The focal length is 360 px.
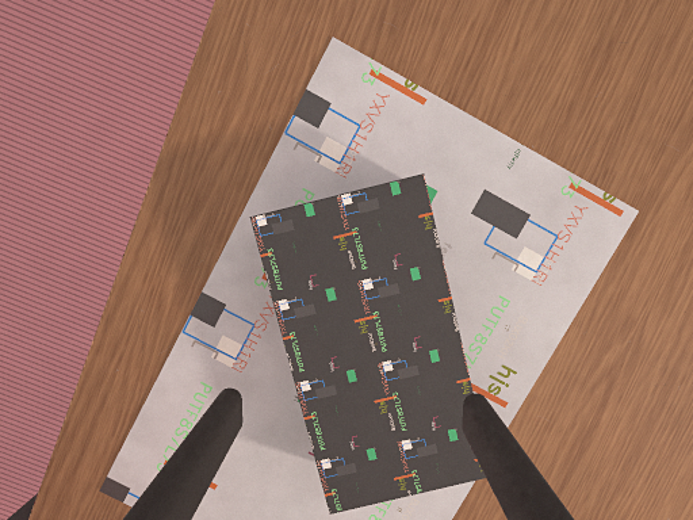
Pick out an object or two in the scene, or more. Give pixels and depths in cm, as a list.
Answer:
- box (371, 341): 25.2 cm

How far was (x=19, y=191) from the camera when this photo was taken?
1095mm

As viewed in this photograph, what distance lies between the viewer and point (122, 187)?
109.5cm

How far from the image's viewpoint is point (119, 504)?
32.1 cm

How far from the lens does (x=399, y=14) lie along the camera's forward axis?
28.5 centimetres

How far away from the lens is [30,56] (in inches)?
41.81

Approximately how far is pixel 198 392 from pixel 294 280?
148mm

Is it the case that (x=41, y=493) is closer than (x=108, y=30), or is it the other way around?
(x=41, y=493)

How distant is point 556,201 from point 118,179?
1.192m

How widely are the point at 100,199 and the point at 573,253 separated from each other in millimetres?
1244

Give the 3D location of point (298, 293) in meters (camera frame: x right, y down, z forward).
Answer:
(-0.033, 0.023, 0.249)

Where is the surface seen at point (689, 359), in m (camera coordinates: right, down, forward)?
(0.295, 0.086, 0.310)

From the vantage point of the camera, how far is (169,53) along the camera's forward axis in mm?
1062

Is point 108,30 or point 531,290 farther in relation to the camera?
point 108,30

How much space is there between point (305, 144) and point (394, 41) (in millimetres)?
108

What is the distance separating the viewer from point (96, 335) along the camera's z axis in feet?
1.008

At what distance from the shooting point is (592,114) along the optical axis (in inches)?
11.51

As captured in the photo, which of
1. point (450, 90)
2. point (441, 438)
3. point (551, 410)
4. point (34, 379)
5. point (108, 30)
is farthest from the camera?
point (34, 379)
